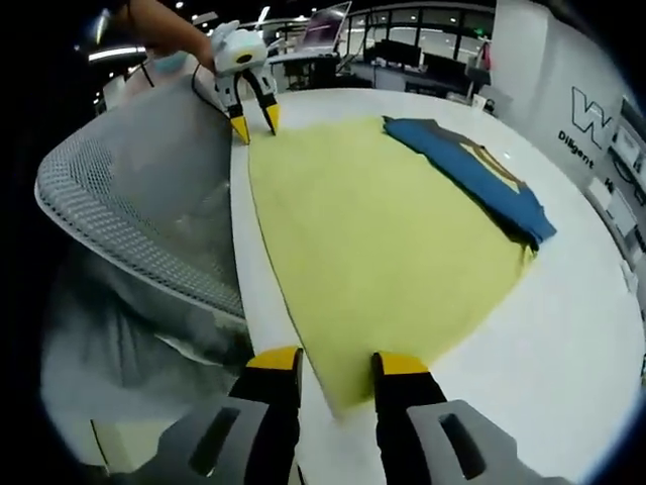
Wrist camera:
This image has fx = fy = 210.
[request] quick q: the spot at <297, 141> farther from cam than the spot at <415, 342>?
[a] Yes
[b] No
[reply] [a]
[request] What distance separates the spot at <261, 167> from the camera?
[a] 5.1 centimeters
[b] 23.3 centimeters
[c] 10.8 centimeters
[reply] [b]
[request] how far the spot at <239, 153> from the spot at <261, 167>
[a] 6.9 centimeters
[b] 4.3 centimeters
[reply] [a]
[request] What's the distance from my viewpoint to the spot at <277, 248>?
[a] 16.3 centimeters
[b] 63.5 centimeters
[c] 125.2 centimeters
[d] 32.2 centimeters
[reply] [a]
